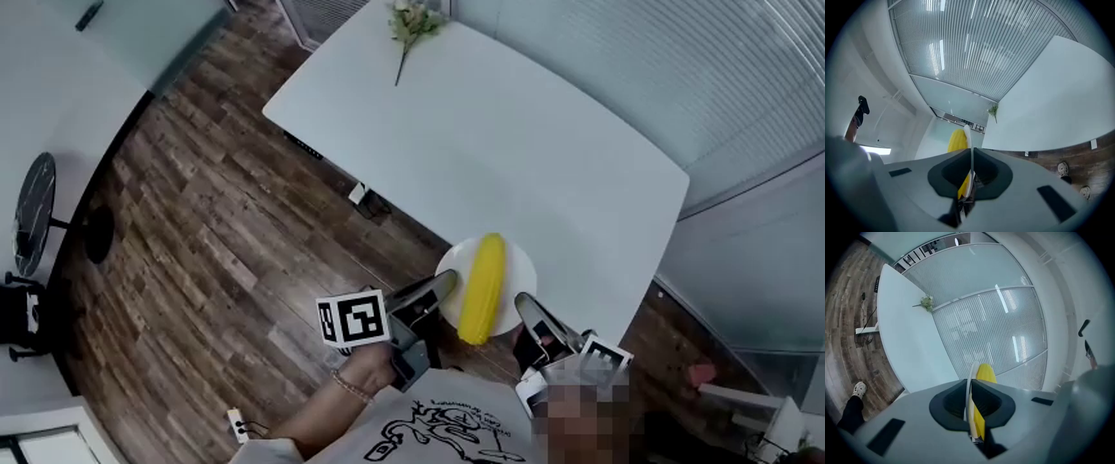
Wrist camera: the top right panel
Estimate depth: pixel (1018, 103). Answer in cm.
46.8 centimeters
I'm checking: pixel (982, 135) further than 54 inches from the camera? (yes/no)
yes
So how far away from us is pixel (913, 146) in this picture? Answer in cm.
230.9 centimeters
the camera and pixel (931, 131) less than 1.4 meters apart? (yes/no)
no
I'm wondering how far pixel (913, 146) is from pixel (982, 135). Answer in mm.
3058 millimeters
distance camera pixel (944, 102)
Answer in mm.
1465 millimeters
